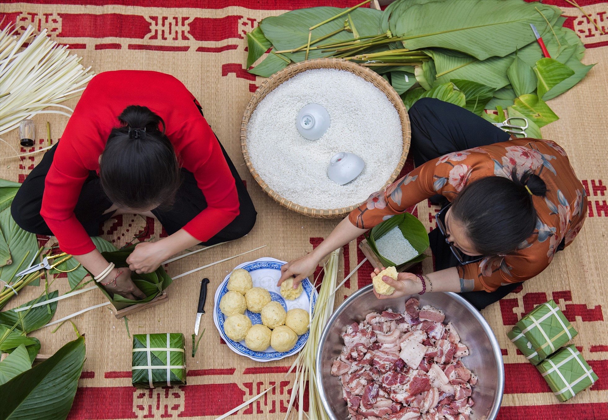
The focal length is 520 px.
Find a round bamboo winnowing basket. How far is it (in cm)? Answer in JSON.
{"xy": [290, 74], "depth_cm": 151.0}
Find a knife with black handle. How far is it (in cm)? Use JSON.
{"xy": [200, 304], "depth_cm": 141.6}
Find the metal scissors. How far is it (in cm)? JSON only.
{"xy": [41, 265], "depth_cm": 142.2}
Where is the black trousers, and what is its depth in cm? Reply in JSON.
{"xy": [100, 204], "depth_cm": 135.2}
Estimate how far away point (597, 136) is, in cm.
163.3
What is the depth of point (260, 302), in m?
1.367
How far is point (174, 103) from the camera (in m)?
1.133
